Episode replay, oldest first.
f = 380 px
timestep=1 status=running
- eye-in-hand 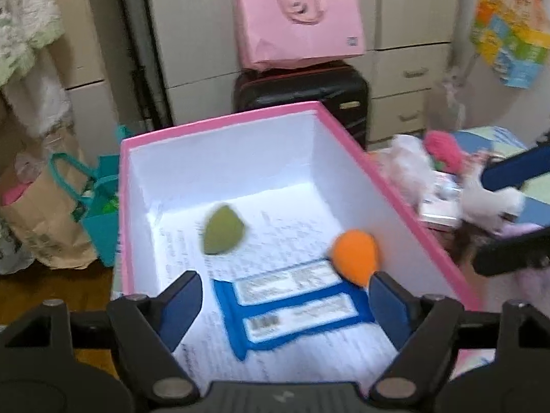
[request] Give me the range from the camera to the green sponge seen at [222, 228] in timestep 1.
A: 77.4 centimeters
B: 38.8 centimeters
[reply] B
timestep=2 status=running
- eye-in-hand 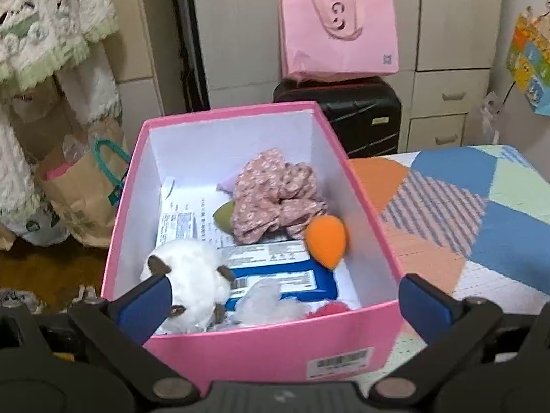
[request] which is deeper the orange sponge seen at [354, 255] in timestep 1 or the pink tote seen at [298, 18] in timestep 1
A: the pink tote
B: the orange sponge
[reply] A
